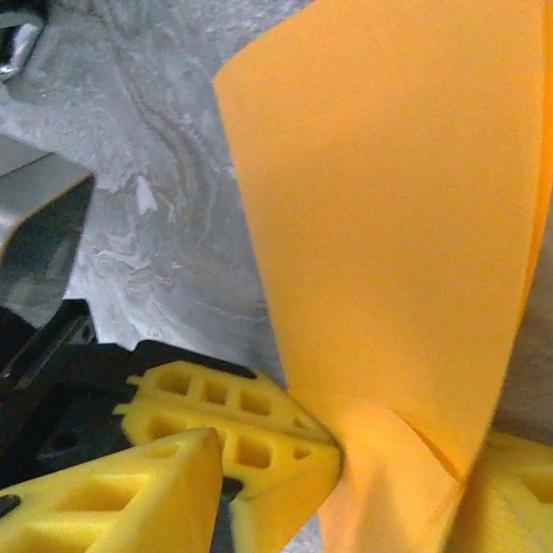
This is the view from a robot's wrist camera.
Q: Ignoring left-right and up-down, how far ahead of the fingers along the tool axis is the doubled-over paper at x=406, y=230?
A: 2.6cm
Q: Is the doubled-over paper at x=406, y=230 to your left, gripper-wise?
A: No
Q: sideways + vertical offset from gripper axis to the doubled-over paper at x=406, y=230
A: 1.7cm right, then 3.8cm up
